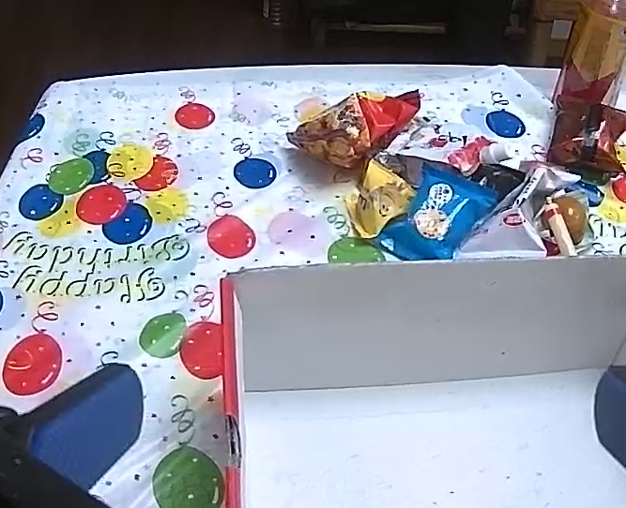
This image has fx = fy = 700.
### What's the distance to the stick at (563, 231) from the camera position (cm)?
55.2cm.

### Is it the small yellow packet at (384, 194) or the point at (176, 38) that's farther from the camera?
The point at (176, 38).

### How far from the camera would you say the blue packet at (435, 213) is (cm)?
54.9cm.

### Report the depth value at the orange drink bottle at (600, 30). Measure in cm.
63.9cm.

